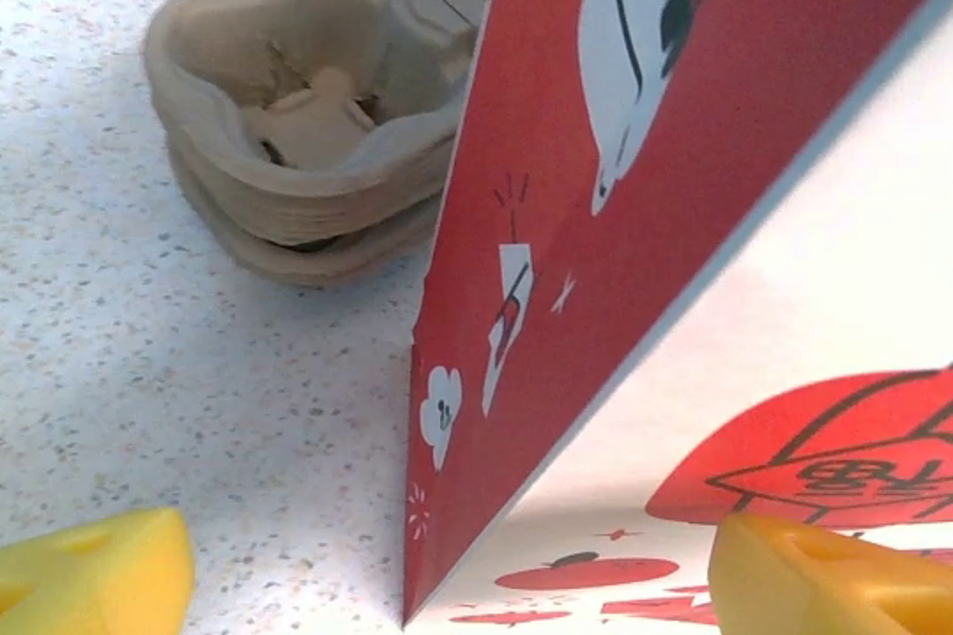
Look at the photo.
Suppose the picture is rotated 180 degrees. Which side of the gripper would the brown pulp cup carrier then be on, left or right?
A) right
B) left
A
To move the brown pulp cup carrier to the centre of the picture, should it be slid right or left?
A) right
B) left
A
